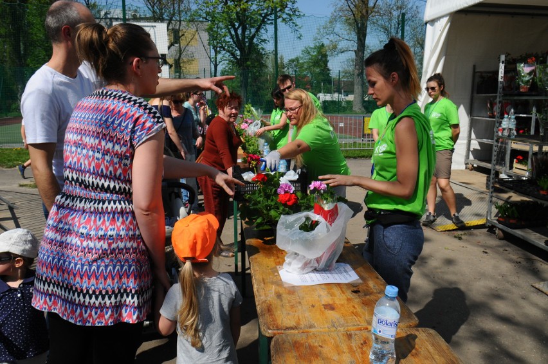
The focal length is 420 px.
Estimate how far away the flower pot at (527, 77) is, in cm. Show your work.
Edges: (525, 63), (525, 92)
Physical size ≈ 40.0 cm
Size in pixels = 92 − 63 = 29 px
Depth = focal length × physical size ÷ size in pixels = 420 × 40.0 ÷ 29 = 579.3 cm
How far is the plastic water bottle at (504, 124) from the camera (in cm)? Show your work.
Edges: (505, 115), (503, 135)
Physical size ≈ 33.9 cm
Size in pixels = √((505 − 503)² + (135 − 115)²) = 20 px
Depth = focal length × physical size ÷ size in pixels = 420 × 33.9 ÷ 20 = 711.9 cm
